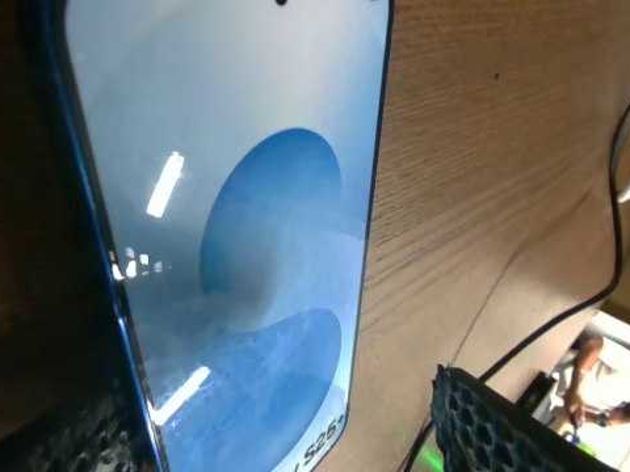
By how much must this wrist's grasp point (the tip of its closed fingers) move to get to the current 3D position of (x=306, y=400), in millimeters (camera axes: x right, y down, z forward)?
(2, 17, 37)

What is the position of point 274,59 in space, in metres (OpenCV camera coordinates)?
(-0.007, -0.032, 0.077)

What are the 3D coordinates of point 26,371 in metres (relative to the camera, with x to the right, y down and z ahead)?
(-0.055, 0.026, 0.078)

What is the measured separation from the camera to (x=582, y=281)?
492mm

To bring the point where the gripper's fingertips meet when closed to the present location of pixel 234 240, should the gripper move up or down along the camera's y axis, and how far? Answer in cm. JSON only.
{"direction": "up", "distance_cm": 3.3}

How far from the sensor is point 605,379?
7.474 feet

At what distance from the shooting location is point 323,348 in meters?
0.129

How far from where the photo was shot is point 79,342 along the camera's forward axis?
8.4 cm

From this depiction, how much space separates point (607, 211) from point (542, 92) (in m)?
0.302

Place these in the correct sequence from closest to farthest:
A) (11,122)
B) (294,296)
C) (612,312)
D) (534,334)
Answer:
(11,122), (294,296), (534,334), (612,312)

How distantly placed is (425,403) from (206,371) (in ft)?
0.670

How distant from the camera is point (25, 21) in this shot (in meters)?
0.059

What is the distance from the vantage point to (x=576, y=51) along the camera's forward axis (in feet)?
0.690

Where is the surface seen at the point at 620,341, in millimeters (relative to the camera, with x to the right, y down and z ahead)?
(1561, 542, 2219)

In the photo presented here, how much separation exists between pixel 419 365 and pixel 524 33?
16.0cm

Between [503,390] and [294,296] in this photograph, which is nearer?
[294,296]

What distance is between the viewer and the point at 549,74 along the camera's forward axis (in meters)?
0.198

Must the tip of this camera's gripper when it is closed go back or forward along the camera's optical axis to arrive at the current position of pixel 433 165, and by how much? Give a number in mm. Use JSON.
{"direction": "forward", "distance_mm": 61}

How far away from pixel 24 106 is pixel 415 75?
4.07 inches

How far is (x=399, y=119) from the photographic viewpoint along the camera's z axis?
13.2cm

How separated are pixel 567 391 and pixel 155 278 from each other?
2.615m

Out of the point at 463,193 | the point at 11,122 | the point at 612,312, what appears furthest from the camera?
the point at 612,312

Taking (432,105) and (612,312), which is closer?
(432,105)

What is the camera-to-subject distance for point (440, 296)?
207 millimetres

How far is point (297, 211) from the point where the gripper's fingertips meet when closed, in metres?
0.039

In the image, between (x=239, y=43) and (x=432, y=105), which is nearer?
(x=239, y=43)

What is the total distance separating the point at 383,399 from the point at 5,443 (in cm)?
17.6
